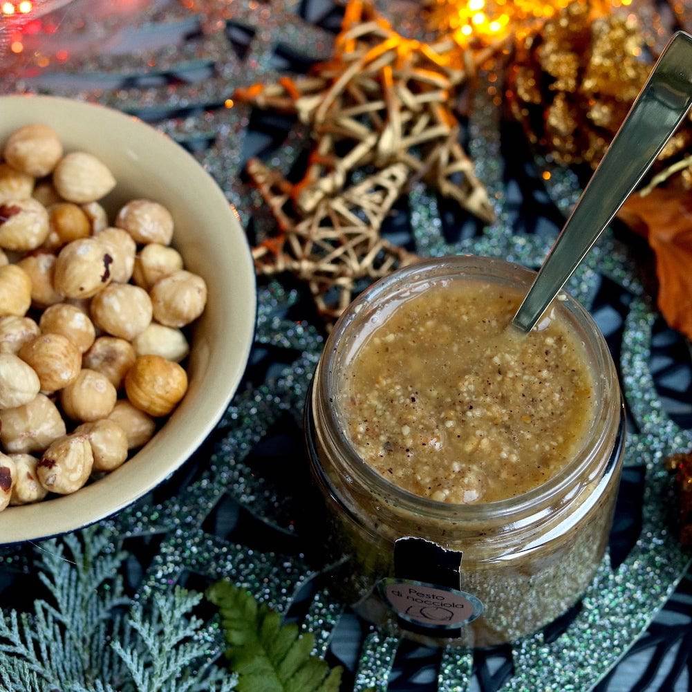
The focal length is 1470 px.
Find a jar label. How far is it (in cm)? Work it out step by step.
Pixel: (431, 603)
Opposite edges: (381, 591), (480, 614)
Span in the image = √((480 - 381)² + (614 - 591)²) = 102 px
Actual span ≈ 2.4 cm
Depth = focal length × actual span / span in the image = 1470 × 2.4 / 102 = 34.6 cm
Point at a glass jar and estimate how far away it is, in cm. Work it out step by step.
Pixel: (460, 541)
Opposite edges: (402, 269), (499, 643)
Span in the image = √((499 - 402)² + (643 - 269)²) = 386 px
Actual span ≈ 8.9 cm
Depth = focal length × actual span / span in the image = 1470 × 8.9 / 386 = 33.9 cm
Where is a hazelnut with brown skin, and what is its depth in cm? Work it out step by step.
Pixel: (52, 361)
Opposite edges: (29, 341), (74, 380)
Span in the image = √((74 - 29)² + (380 - 341)²) = 60 px
Actual span ≈ 1.4 cm
Depth = focal length × actual span / span in the image = 1470 × 1.4 / 60 = 34.3 cm
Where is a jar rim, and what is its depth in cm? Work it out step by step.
Pixel: (489, 508)
Opposite edges: (318, 365), (615, 425)
Span in the image = √((615 - 318)² + (425 - 365)²) = 303 px
Actual span ≈ 6.8 cm
Depth = focal length × actual span / span in the image = 1470 × 6.8 / 303 = 33.0 cm
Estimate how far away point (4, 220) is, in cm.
37.2
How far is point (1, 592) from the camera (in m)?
0.378
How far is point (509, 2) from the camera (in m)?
0.448
